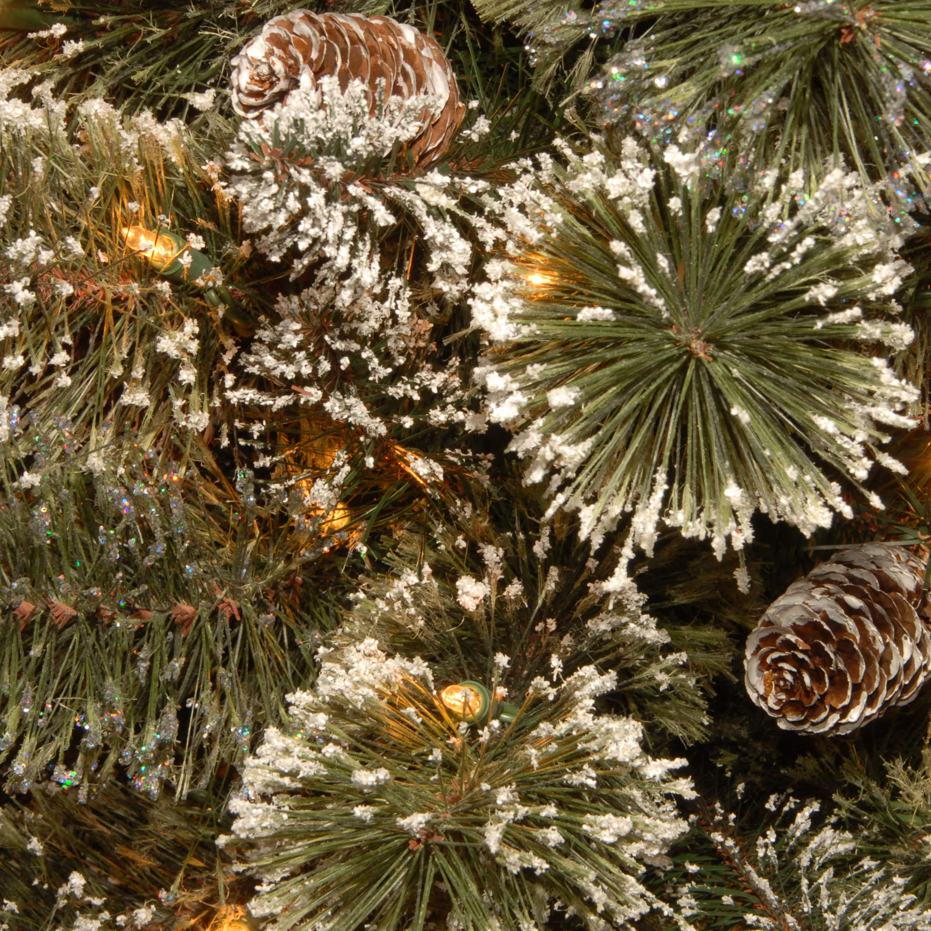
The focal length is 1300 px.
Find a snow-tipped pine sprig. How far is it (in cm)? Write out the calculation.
Pixel: (696, 345)
Opposite edges: (492, 348), (909, 341)
Apparent size = sqrt((909 - 492)^2 + (348 - 341)^2) = 417 px
Real size: about 10.1 cm
Distance from the camera = focal length * real size / apparent size = 1300 * 10.1 / 417 = 31.5 cm
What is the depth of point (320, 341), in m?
0.377
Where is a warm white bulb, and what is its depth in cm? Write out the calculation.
Pixel: (151, 245)
Opposite edges: (123, 231), (175, 257)
Apparent size = sqrt((175 - 123)^2 + (257 - 231)^2) = 58 px
Real size: about 1.6 cm
Distance from the camera = focal length * real size / apparent size = 1300 * 1.6 / 58 = 35.9 cm
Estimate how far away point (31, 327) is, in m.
0.378
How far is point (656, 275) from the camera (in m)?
0.314
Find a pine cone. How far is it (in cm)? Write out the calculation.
Pixel: (348, 63)
Opposite edges: (244, 49), (458, 89)
Apparent size = sqrt((458 - 244)^2 + (89 - 49)^2) = 218 px
Real size: about 5.8 cm
Distance from the camera = focal length * real size / apparent size = 1300 * 5.8 / 218 = 34.6 cm
